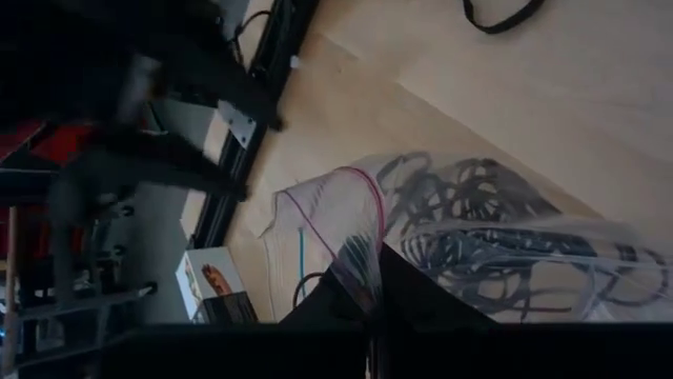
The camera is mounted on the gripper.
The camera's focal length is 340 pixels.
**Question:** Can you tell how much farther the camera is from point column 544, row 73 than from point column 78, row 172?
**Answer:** 0.064 m

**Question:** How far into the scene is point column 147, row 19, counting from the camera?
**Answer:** 0.148 m

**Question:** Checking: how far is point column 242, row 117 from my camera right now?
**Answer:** 0.510 m

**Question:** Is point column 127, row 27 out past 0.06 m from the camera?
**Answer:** Yep

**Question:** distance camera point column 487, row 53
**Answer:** 0.272 m

